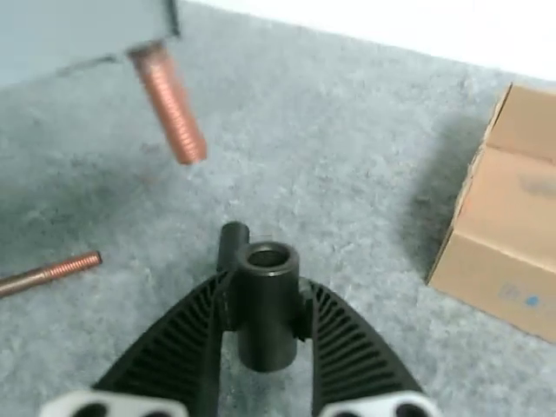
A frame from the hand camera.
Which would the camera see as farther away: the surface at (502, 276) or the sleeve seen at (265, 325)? The surface at (502, 276).
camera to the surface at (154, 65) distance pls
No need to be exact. 4 inches.
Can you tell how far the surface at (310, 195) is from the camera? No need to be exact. 11 inches.
